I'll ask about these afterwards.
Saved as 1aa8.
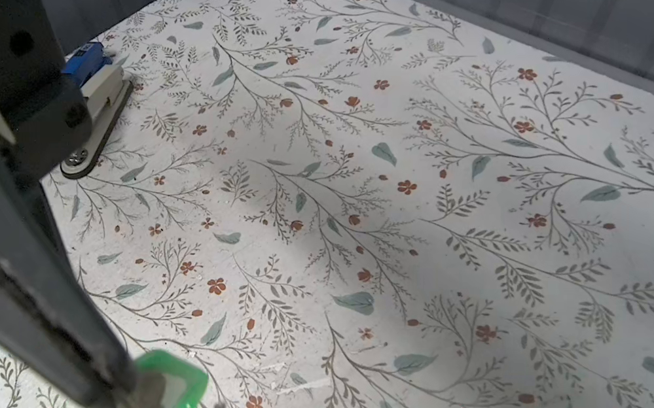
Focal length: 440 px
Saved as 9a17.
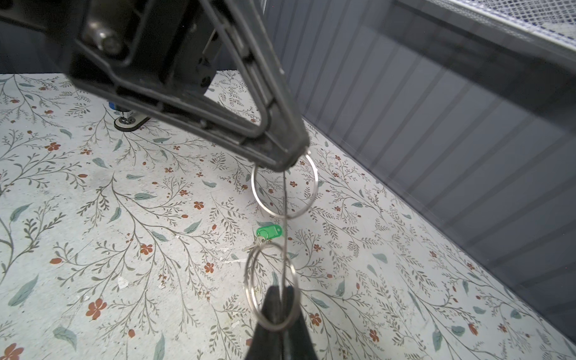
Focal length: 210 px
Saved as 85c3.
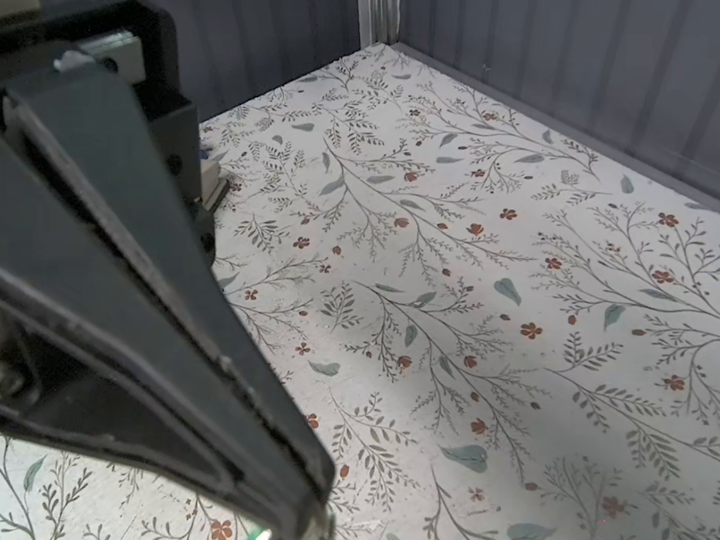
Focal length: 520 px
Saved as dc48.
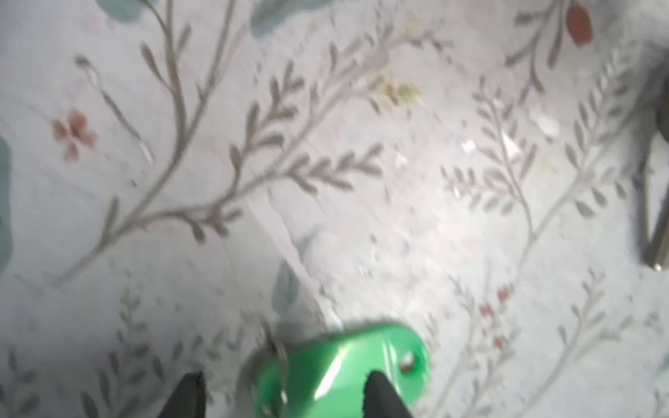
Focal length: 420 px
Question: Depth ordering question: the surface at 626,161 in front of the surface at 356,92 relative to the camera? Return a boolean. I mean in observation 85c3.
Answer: True

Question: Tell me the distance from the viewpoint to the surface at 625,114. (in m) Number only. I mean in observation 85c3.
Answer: 0.617

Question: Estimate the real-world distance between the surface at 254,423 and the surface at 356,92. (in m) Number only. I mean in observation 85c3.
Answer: 0.713

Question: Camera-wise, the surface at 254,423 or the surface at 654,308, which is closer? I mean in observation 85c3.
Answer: surface at 254,423

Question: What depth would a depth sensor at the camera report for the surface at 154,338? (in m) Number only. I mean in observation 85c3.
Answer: 0.075

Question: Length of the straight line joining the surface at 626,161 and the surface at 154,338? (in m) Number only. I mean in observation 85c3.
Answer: 0.621

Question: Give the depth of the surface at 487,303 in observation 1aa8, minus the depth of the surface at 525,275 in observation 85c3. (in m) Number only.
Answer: -0.109

